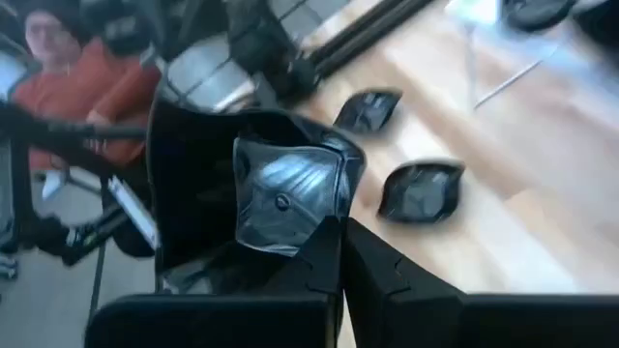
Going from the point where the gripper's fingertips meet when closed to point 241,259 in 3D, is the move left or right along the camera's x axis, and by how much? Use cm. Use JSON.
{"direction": "left", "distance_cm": 4.1}

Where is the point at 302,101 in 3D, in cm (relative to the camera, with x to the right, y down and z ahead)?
(-1.5, -14.1, 59.1)

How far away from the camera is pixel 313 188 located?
0.123 m

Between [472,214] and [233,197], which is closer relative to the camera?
[233,197]

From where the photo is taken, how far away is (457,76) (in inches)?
17.84

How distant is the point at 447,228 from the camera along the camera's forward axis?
14.00 inches

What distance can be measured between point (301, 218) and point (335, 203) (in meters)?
0.016

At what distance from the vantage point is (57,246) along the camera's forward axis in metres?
0.648

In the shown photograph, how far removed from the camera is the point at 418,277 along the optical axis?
2.54 inches

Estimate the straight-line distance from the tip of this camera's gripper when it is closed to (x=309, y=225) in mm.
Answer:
19

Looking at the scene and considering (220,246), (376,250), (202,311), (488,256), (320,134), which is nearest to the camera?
(202,311)

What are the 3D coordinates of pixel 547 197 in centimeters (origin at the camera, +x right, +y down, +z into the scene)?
(24.7, 2.3, 32.3)

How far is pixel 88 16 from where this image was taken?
329mm

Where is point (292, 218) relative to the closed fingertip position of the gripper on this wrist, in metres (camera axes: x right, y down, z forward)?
(-0.018, -0.001, 0.019)

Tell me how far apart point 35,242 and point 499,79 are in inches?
34.06

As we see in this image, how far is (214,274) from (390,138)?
370 mm

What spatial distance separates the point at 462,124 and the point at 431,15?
25.0cm

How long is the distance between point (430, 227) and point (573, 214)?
13.4cm

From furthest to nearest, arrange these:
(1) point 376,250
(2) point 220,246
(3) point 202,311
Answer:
1. (2) point 220,246
2. (1) point 376,250
3. (3) point 202,311

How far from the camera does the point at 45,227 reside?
2.074ft

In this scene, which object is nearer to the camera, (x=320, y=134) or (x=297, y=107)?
(x=320, y=134)

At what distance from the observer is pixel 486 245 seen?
329 mm

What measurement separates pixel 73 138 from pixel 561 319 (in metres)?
0.637

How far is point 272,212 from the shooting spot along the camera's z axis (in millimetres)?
132

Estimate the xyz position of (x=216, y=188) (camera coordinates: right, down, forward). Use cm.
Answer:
(-4.2, 0.6, 13.9)

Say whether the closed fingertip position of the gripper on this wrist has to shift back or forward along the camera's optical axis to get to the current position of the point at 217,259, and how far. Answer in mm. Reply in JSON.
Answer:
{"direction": "forward", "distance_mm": 28}

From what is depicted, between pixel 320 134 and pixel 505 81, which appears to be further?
pixel 505 81
